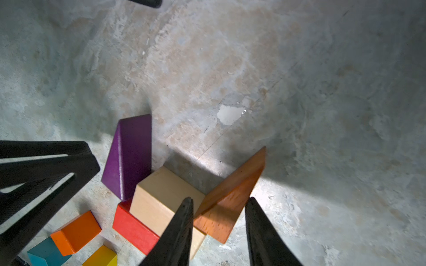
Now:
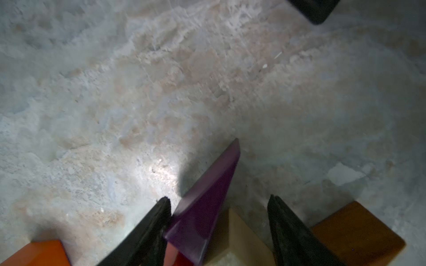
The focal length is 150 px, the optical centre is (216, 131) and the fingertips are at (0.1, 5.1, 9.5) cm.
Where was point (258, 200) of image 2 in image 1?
[179, 155]
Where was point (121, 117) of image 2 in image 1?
[90, 121]
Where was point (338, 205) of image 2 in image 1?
[237, 142]
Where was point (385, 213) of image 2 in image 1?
[282, 140]
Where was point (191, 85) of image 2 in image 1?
[112, 86]
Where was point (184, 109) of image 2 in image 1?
[115, 103]
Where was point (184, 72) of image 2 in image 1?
[106, 79]
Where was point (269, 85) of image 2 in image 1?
[151, 64]
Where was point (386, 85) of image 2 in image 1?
[227, 24]
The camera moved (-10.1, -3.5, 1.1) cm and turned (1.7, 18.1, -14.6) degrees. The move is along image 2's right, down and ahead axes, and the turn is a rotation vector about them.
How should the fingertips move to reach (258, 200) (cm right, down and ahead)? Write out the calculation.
Match in image 1: (179, 155)
Lens distortion: small
With the camera's turn undone = (179, 155) rotated by (-1.7, -18.1, 14.6) degrees = (116, 145)
Shift in x = 116 - 258 = -142 px
Pixels from centre = 116 - 216 = -100 px
Depth = (focal length * move right - pixels from centre * move ahead) / shift = (150 * (-10.1) - (-100) * 1.1) / (-142) = (-1515 - (-110)) / (-142) = -1405 / (-142) = 9.9 cm
Right of the camera: about 2.8 cm
Down from the camera: about 4.3 cm
From the fingertips = (right, down, depth) - fingertips = (2.8, 4.3, 9.9) - (0.1, 5.1, 9.5) = (2.7, -0.8, 0.4) cm
Is that point where the fingertips would close? maybe
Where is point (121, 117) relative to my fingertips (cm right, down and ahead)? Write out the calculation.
Match in image 1: (90, 121)
Lens distortion: small
With the camera's turn undone = (90, 121) rotated by (-1.7, -18.1, 14.6) degrees = (-13, 69)
Shift in x = -13 - 121 = -134 px
Pixels from centre = -13 - 216 = -229 px
Depth = (focal length * move right - pixels from centre * move ahead) / shift = (150 * (-10.1) - (-229) * 1.1) / (-134) = (-1515 - (-251.9)) / (-134) = -1263.1 / (-134) = 9.4 cm
Right of the camera = (x - centre x) * depth / focal length = (121 - 216) * 9.4 / 150 = -6.0 cm
Down from the camera = (y - centre y) * depth / focal length = (117 - 131) * 9.4 / 150 = -0.9 cm
From the fingertips = (right, down, depth) - fingertips = (-6.0, -0.9, 9.4) - (0.1, 5.1, 9.5) = (-6.1, -6.0, -0.1) cm
Is that point where the fingertips would close? no
